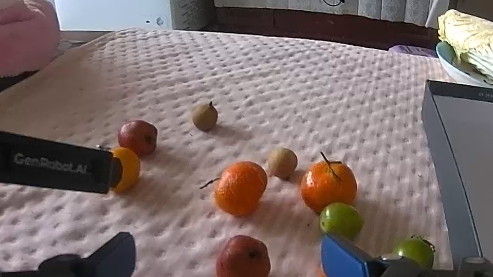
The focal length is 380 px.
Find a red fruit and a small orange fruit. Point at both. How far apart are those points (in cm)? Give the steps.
Red fruit: at (139, 136), depth ≈ 32.8 cm
Small orange fruit: at (241, 185), depth ≈ 25.5 cm
Offset across the image ≈ 9.4 cm
Depth offset = 32.8 − 25.5 = 7.3 cm
Distance = √(offset across the image² + depth offset²) = √(9.4² + 7.3²) = 11.9 cm
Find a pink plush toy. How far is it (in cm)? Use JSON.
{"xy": [7, 34], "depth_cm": 45.5}
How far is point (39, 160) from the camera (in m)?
0.149
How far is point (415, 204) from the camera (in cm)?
26.5
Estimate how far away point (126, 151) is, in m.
0.299
